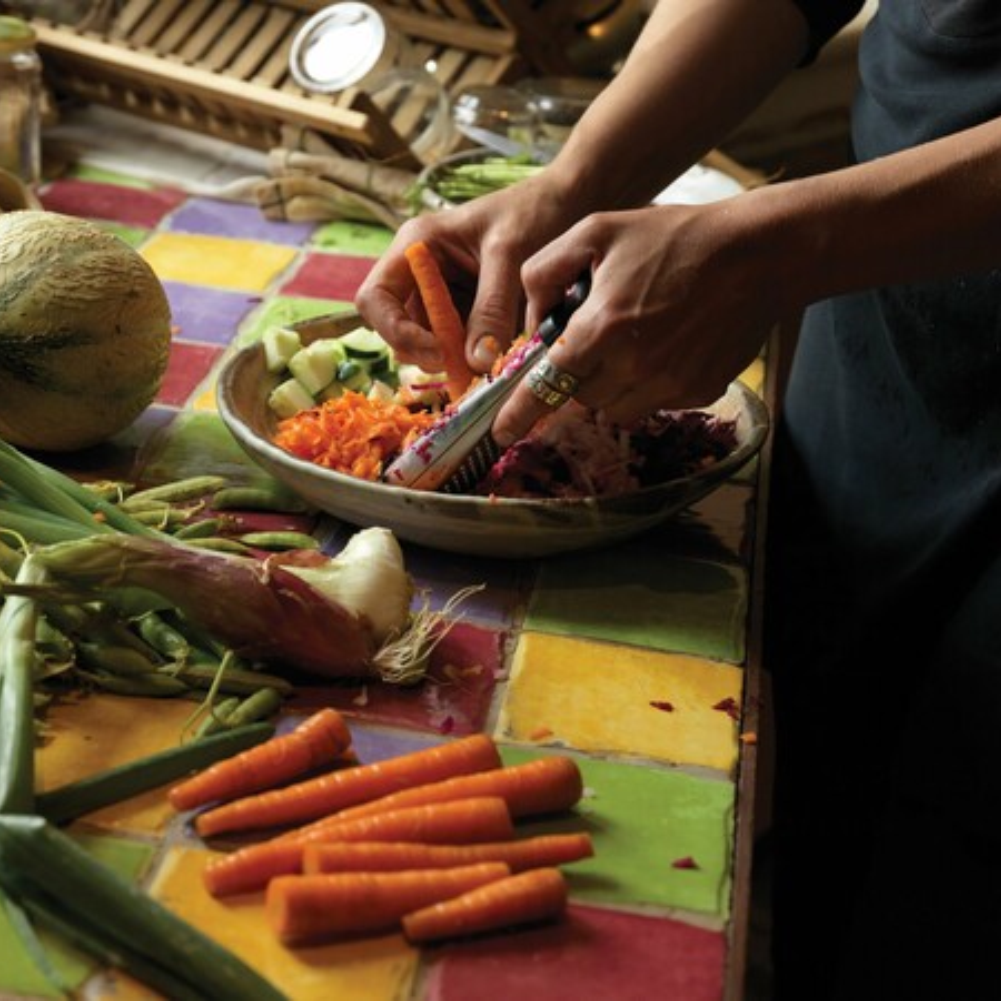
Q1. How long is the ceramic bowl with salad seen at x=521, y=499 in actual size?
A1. 0.3 m

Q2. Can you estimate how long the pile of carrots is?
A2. 0.2 m

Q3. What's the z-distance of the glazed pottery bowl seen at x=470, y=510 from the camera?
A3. 1.3 m

